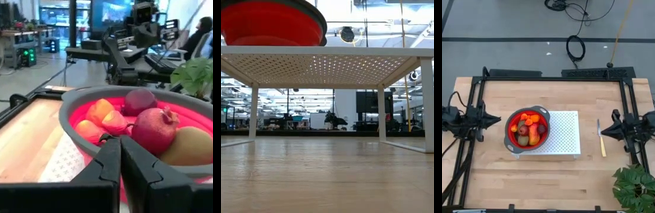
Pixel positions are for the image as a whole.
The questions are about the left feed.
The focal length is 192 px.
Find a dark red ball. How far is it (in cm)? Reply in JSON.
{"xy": [153, 130], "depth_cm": 19.3}
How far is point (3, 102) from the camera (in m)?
3.008
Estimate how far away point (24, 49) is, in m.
5.164
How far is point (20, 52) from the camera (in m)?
5.151
